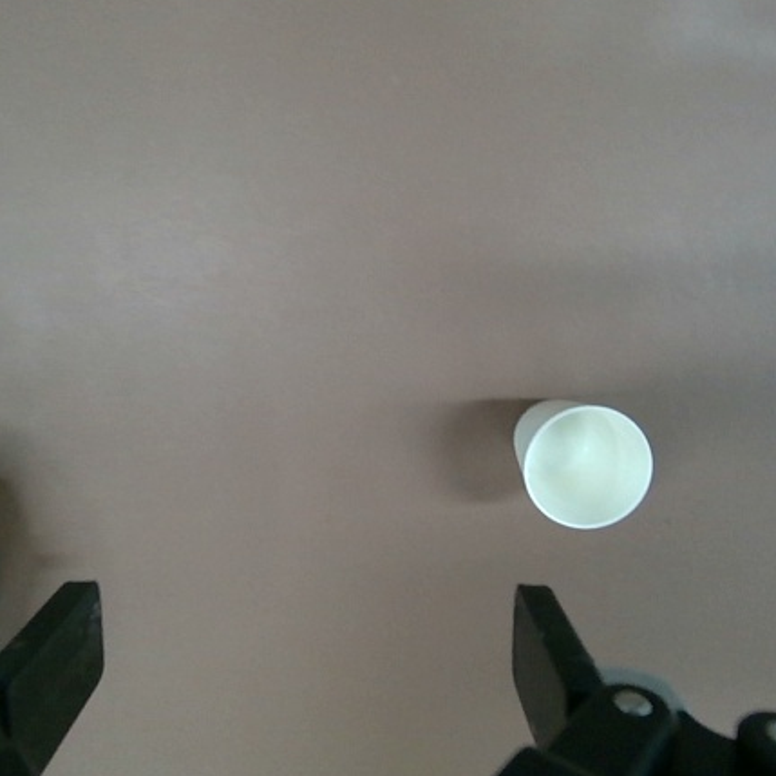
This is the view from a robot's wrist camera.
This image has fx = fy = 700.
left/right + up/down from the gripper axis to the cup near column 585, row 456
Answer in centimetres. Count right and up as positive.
17.5, -3.7
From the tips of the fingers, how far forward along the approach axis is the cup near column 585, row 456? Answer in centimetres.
32.9
